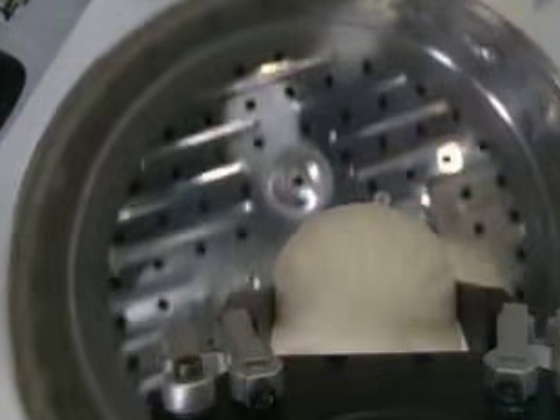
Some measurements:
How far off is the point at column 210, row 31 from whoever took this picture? I'd say 13.0 in.
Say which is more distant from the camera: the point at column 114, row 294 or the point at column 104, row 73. The point at column 114, row 294 is further away.
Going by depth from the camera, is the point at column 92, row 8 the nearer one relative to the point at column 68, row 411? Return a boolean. false
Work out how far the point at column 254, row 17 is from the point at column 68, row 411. Somewhere around 8.8 in.
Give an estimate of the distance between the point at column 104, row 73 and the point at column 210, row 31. The distance is about 2.5 in.
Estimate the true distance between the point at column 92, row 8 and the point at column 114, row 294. They're about 10.6 in apart.
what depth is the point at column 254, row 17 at The point at column 254, row 17 sits about 13.2 in away.
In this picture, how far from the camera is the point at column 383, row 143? Close to 14.3 in.
